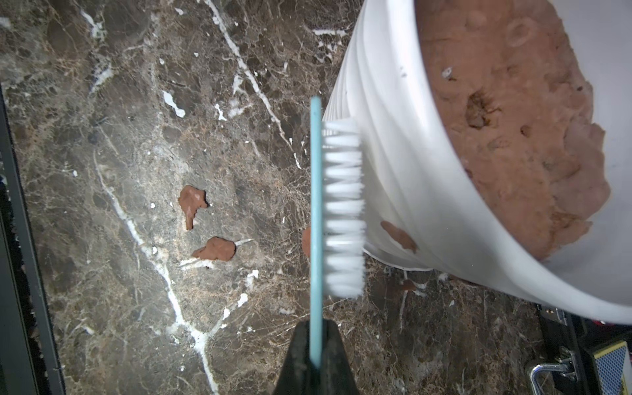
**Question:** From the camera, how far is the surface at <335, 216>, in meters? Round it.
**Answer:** That's 0.08 m.

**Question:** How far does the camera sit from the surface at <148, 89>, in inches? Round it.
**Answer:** The surface at <148, 89> sits about 9 in away.

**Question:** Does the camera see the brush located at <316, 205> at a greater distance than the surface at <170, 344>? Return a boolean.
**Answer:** false

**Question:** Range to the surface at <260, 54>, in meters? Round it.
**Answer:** Its depth is about 0.24 m.

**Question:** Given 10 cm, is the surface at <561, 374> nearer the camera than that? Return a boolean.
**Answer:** false

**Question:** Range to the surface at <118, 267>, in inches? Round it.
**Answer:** About 8 in from the camera.

